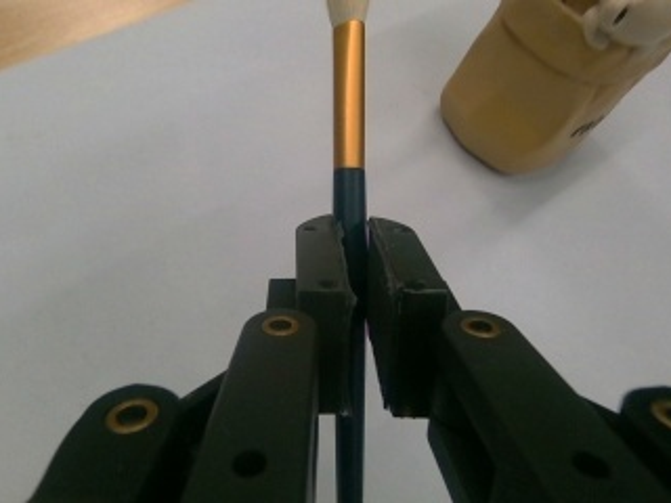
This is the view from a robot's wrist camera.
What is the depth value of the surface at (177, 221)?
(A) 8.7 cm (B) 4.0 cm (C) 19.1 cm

C

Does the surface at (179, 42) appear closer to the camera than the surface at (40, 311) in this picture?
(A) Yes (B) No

B

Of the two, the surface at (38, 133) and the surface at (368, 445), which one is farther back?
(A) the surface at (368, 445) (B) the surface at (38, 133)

B

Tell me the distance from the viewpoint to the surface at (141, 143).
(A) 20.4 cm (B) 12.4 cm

A

